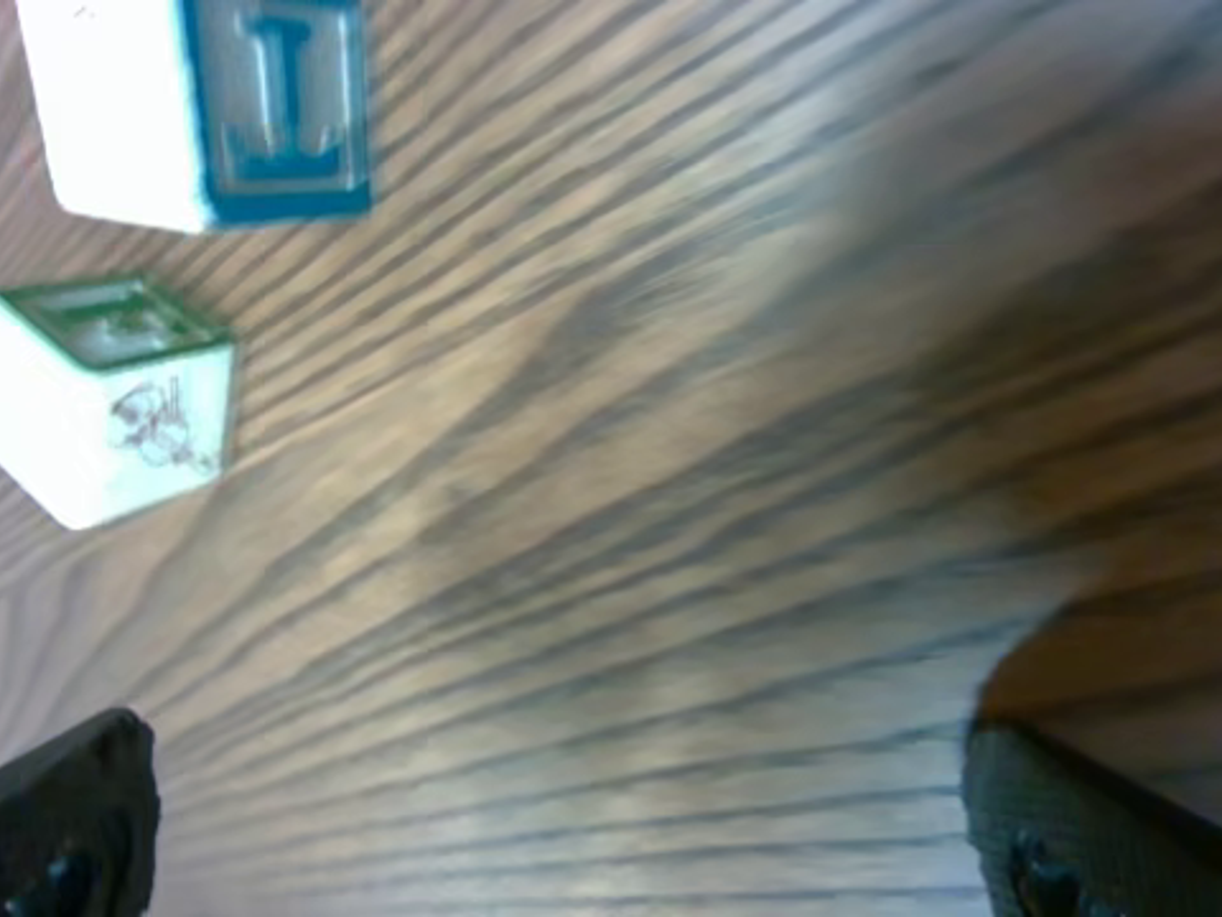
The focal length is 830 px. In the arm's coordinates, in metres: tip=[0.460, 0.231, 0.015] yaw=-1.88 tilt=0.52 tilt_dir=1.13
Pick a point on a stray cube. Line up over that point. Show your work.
Stray cube: at (212, 103)
Where the gripper would land: (675, 645)
Error right in the image ~ -0.051 m
Error up in the image ~ 0.071 m
Image right, in the arm's axes = (cos(yaw), sin(yaw)) = (cos(-1.88), sin(-1.88)) = (-0.304, -0.953)
Image up, in the arm's axes = (-sin(yaw), cos(yaw)) = (0.953, -0.304)
Move = error right * image right + error up * image up = -0.051 * (-0.304, -0.953) + 0.071 * (0.953, -0.304) = (0.083, 0.027) m
Goal = tip + move = (0.460, 0.231) + (0.083, 0.027) = (0.543, 0.258) m
Length of the move = sqrt(0.083**2 + 0.027**2) = 0.087 m
Lined up before moving (within 0.02 m)? 0.087 >= 0.02, so no
